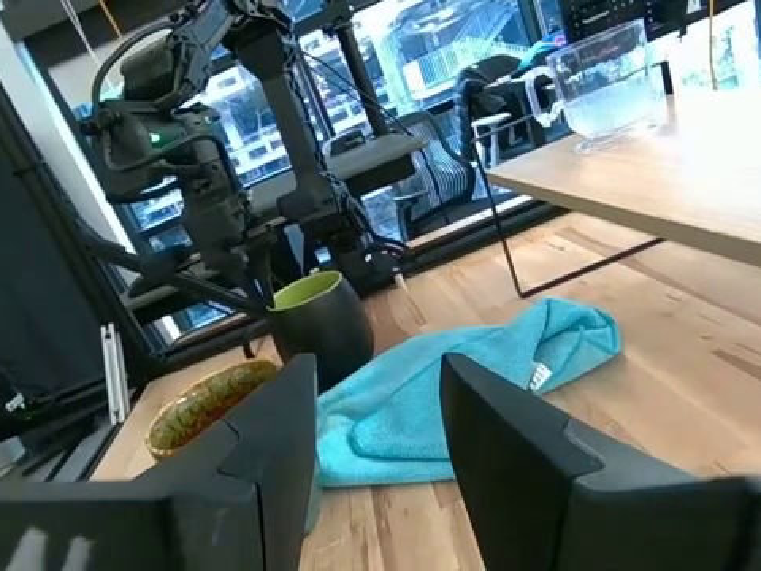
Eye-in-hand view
Compared with the jaws, is the dark mug @ column 317, row 318 on the left or the right?
Left for the dark mug @ column 317, row 318.

How far forward along the tool axis does the dark mug @ column 317, row 318 sit relative to the gripper's fingertips?
366 mm ahead.

